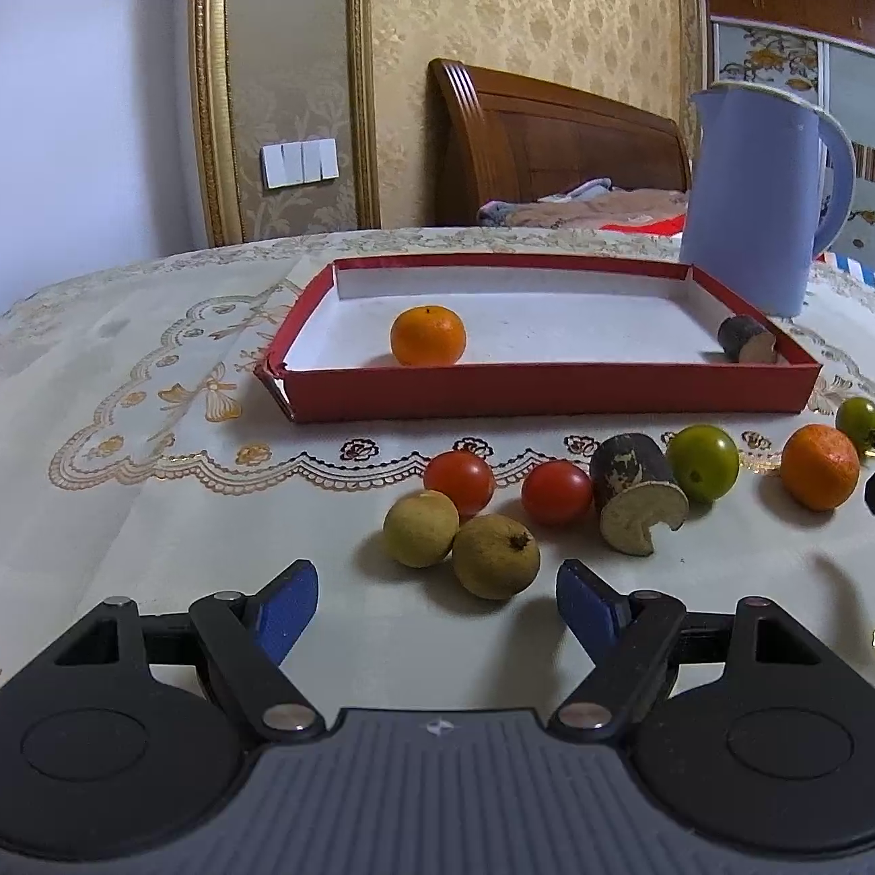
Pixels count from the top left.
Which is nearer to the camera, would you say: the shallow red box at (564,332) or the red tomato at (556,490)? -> That would be the red tomato.
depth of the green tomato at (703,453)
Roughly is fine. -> Estimated at 19 centimetres.
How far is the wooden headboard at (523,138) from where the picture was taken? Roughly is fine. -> Maybe 127 centimetres.
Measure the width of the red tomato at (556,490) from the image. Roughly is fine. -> It measures about 3 centimetres.
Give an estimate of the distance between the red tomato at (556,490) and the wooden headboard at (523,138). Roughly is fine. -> Roughly 144 centimetres in a straight line.
